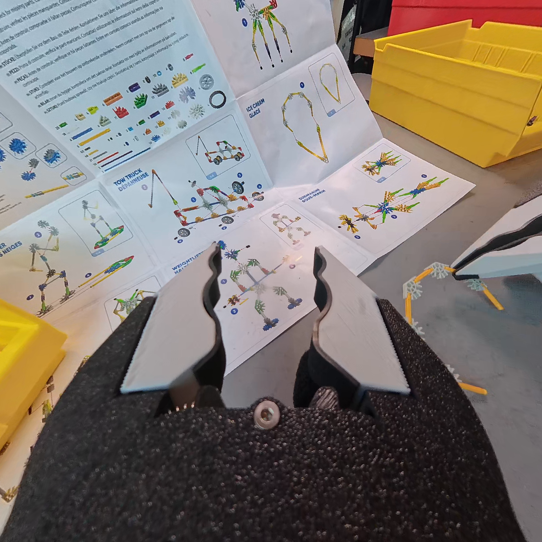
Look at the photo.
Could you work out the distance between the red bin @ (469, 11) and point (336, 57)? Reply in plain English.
Going straight from the red bin @ (469, 11) to point (336, 57) covers 14.8 inches.
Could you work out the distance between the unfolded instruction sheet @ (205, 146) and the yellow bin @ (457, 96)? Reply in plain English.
Going straight from the unfolded instruction sheet @ (205, 146) to the yellow bin @ (457, 96) covers 13.9 inches.
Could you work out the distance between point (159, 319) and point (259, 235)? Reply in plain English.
Going straight from point (159, 319) to point (259, 235) covers 8.2 inches.
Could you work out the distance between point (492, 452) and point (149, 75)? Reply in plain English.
Going straight from point (492, 452) to point (149, 75) covers 13.7 inches.
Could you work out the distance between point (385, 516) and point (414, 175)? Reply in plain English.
Going straight from point (385, 516) to point (414, 175) covers 14.6 inches.
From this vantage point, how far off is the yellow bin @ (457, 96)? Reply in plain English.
In camera coordinates, the yellow bin @ (457, 96) has a depth of 12.4 inches.
